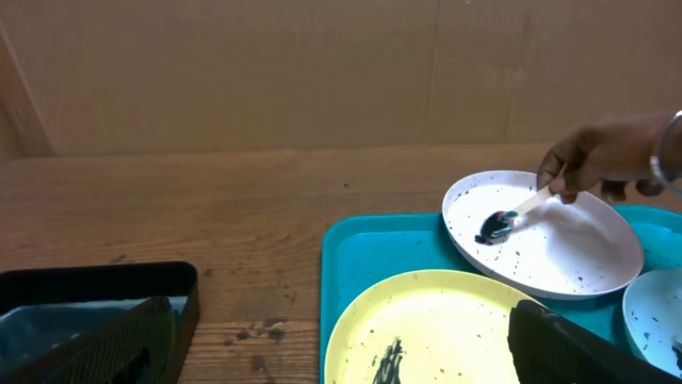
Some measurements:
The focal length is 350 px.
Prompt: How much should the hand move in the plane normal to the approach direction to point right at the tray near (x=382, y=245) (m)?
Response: 0.043 meters to the right / 0.144 meters down

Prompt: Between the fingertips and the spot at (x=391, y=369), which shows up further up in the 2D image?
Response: the fingertips

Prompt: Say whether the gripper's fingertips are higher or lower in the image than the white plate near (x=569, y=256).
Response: lower

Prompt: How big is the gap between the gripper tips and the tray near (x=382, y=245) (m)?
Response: 0.285 meters

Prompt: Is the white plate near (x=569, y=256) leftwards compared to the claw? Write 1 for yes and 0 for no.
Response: 0

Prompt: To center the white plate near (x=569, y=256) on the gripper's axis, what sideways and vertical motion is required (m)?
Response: 0.229 meters to the right / 0.137 meters down

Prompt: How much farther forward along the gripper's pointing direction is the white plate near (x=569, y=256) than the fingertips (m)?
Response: 0.212 meters

